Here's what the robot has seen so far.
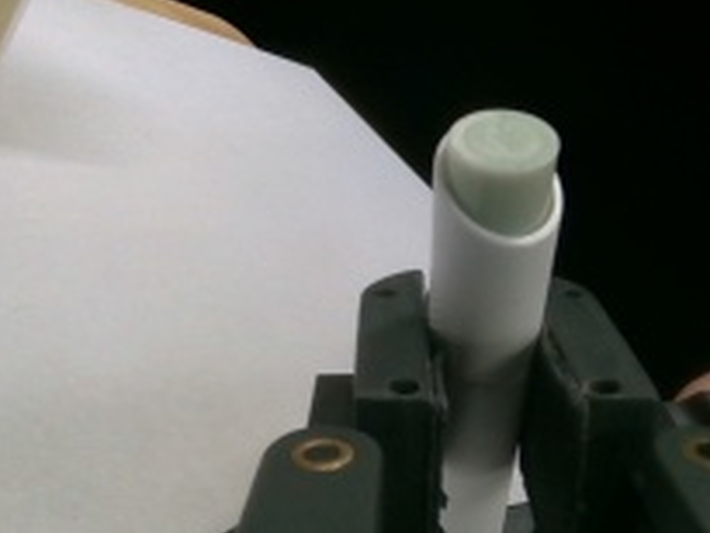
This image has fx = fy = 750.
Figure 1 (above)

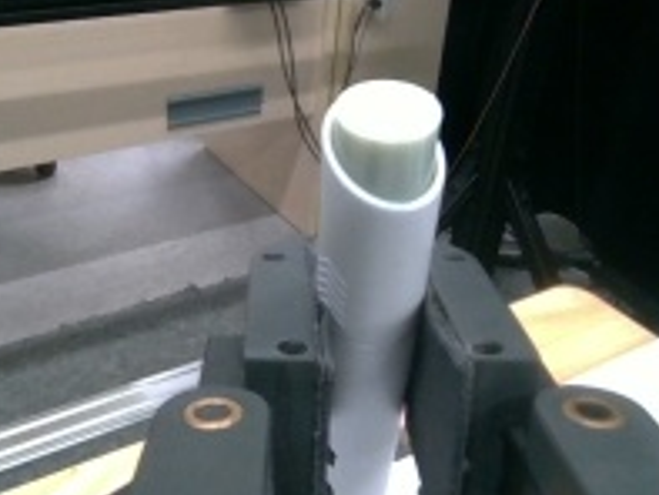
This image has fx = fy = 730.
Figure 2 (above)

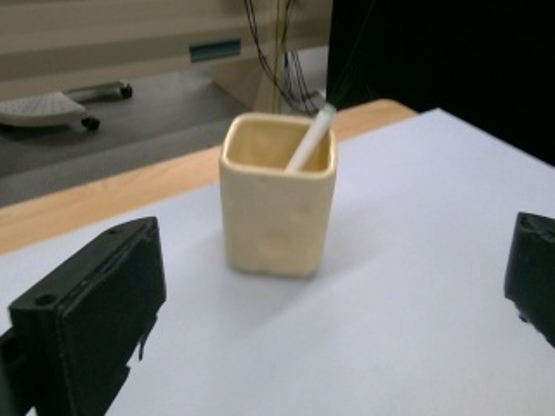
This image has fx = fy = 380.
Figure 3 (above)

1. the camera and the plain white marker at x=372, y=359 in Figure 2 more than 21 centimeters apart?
no
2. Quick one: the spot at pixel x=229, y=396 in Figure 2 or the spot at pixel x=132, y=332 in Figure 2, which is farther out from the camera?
spot at pixel x=132, y=332 in Figure 2
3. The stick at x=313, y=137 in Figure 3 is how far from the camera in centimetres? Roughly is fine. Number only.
30
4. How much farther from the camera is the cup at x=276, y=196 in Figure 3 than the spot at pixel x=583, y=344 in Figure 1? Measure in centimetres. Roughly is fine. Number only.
17
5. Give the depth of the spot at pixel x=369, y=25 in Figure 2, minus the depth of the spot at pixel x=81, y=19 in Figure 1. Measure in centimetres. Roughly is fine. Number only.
113
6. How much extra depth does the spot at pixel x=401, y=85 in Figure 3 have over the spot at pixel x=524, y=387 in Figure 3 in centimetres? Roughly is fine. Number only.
131
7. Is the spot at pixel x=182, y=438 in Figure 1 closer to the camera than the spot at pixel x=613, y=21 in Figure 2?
yes
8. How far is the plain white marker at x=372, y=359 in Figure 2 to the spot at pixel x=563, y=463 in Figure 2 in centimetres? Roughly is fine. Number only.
3
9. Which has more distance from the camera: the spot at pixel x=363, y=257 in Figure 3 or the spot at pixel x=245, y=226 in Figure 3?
spot at pixel x=363, y=257 in Figure 3
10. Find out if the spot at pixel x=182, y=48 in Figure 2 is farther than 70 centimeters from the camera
yes
